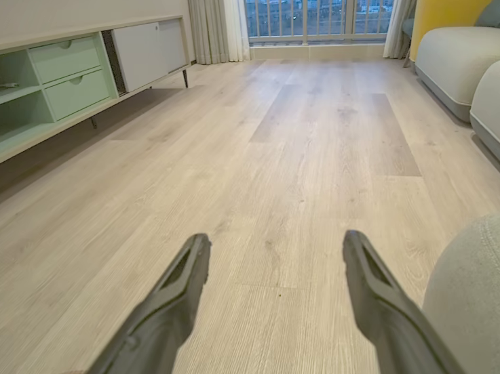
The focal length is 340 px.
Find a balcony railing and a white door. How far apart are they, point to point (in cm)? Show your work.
Balcony railing: at (315, 6), depth: about 363.6 cm
White door: at (149, 53), depth: about 209.5 cm
Gap across the image: about 167.6 cm
Depth gap = 363.6 - 209.5 = 154.1 cm
Distance = sqrt(gap across the image^2 + depth gap^2) = sqrt(167.6^2 + 154.1^2) = 227.7 cm
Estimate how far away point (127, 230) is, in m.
1.06
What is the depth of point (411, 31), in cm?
309.6
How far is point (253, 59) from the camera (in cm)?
376.9
